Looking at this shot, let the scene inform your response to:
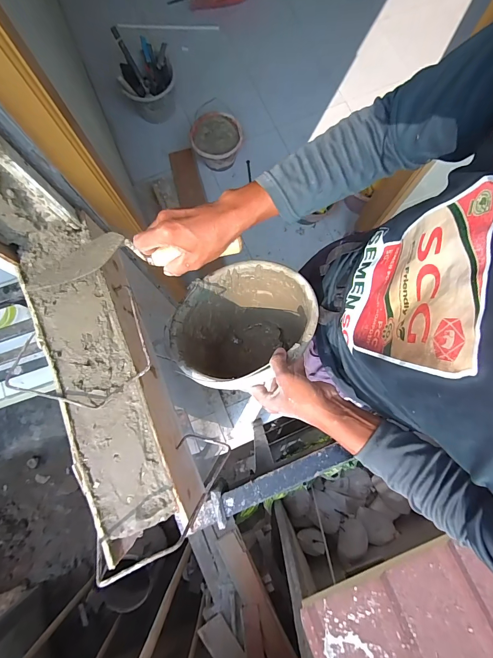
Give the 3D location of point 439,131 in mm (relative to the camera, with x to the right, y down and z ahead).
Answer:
(187, -190, 317)

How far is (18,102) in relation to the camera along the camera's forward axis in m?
0.36

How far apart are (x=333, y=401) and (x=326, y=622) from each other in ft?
3.71

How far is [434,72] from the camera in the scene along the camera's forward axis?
12.22 inches

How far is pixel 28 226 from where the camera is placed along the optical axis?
0.46 m

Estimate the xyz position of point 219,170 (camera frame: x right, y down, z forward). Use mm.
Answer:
(-132, -787, 1630)

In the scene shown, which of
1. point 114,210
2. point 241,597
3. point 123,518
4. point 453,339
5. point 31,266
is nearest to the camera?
point 453,339

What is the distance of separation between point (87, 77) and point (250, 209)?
1708mm

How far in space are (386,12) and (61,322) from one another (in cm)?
229.0

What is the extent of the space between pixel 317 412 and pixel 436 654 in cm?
126.9

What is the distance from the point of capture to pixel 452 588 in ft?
3.62

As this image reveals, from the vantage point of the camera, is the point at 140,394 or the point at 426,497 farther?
the point at 140,394

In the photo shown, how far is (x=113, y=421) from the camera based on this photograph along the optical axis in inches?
17.44

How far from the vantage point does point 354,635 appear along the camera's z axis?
1.09m

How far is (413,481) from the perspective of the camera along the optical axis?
1.269 ft

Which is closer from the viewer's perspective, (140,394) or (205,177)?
(140,394)

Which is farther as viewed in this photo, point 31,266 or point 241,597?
point 241,597

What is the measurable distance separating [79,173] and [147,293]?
49.2 cm

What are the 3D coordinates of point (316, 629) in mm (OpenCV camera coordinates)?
(236, 1012, 1104)

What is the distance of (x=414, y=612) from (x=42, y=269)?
59.38 inches

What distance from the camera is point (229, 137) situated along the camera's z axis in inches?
60.93

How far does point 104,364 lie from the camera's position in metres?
0.46

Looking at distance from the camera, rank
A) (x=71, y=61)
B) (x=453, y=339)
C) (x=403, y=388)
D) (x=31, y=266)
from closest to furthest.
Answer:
(x=453, y=339) → (x=403, y=388) → (x=31, y=266) → (x=71, y=61)
